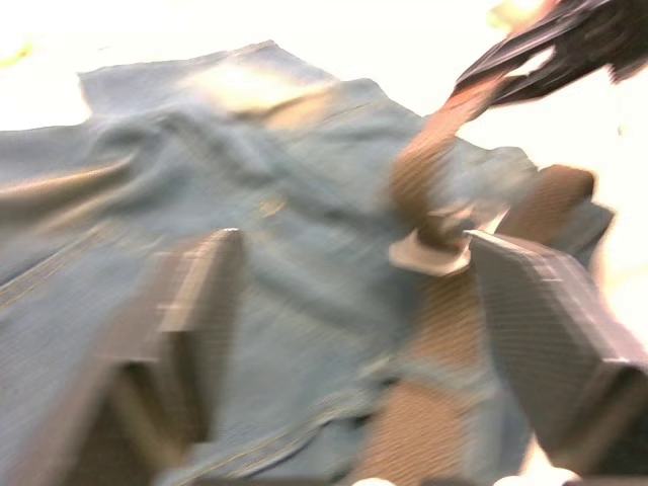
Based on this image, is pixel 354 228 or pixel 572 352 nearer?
pixel 572 352

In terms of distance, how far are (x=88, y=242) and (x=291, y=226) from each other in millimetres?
133

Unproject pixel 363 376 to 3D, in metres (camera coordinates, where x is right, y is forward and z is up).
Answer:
(0.022, 0.209, -0.071)

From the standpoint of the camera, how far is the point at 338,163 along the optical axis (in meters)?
0.358

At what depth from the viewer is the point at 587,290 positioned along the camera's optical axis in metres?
0.071

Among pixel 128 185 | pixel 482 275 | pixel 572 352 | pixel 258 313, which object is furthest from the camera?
pixel 128 185

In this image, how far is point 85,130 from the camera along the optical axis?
0.333 metres

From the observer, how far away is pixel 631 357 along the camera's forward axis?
0.060m

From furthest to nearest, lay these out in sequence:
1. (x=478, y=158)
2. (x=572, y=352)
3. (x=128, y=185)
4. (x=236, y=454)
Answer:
(x=478, y=158)
(x=128, y=185)
(x=236, y=454)
(x=572, y=352)

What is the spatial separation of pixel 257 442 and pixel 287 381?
0.108 ft

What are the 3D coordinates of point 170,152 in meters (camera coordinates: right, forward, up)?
(-0.122, 0.326, 0.070)

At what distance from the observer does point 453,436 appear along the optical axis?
192 mm

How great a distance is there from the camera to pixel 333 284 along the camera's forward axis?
0.257m

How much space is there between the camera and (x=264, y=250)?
0.896ft

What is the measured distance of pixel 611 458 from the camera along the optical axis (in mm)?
66

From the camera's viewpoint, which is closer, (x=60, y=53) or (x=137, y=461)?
(x=137, y=461)

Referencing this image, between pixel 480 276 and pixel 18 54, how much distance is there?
0.576 m

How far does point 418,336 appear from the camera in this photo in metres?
0.225

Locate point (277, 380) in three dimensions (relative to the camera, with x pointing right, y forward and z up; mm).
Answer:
(-22, 209, -73)

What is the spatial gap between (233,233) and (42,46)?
51.4 centimetres

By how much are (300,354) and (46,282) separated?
0.502 feet

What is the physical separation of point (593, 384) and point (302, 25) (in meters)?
0.704
